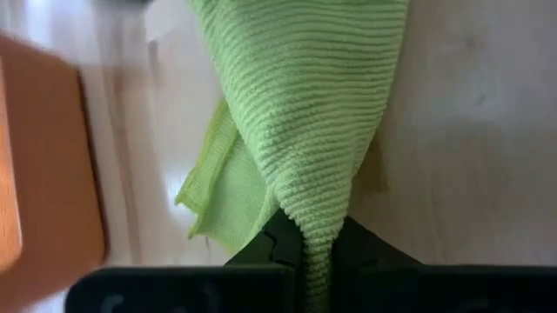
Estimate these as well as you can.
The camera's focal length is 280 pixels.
The depth of the surface at (338,110) is 9.0 cm.
From the lens, the surface at (255,221) is about 13.9 cm away.
Looking through the camera, the surface at (135,78) is about 19.6 cm away.
The surface at (354,249) is at a depth of 6.5 cm.
From the camera's viewpoint, the closer of the surface at (97,116) and the surface at (172,199) is the surface at (172,199).
